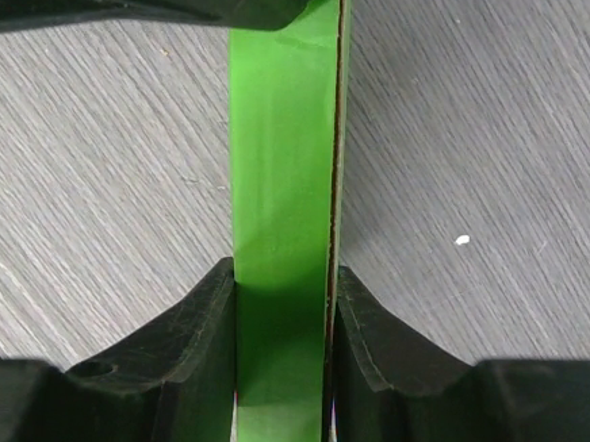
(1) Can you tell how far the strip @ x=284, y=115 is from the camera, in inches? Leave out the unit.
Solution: 4.2
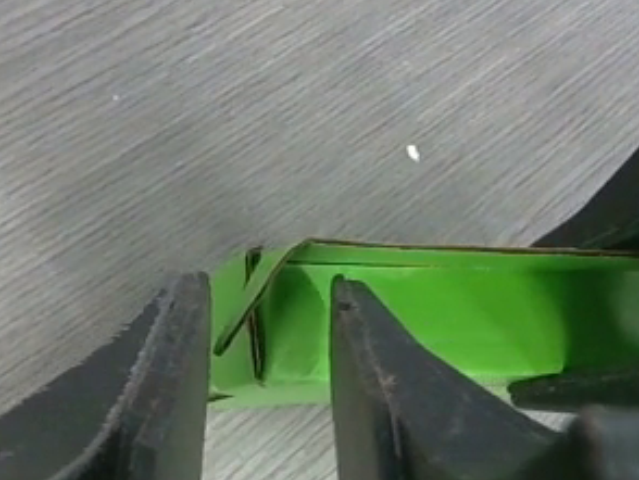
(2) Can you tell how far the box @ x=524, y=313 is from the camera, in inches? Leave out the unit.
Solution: 7.0
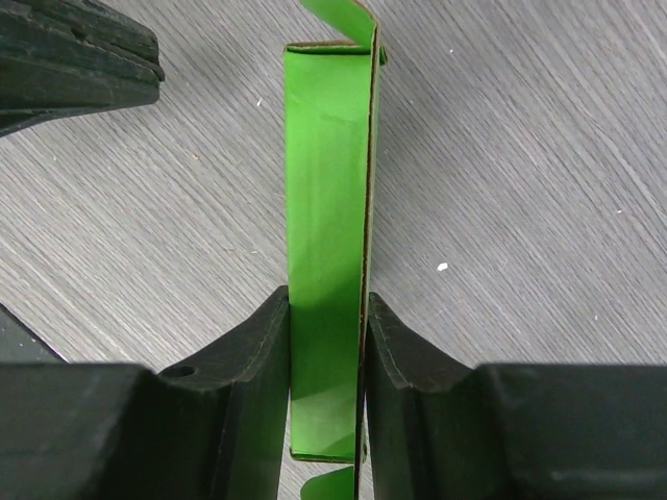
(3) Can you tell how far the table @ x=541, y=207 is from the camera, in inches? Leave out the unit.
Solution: 7.3
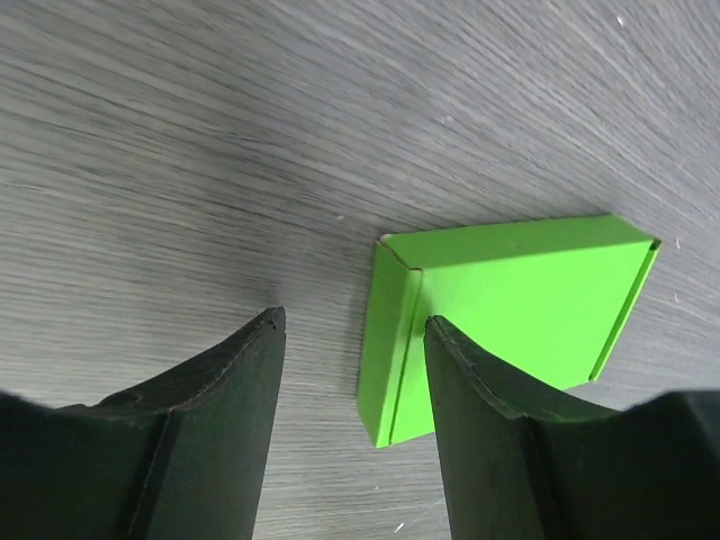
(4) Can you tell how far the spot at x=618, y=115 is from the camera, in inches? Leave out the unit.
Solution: 7.0
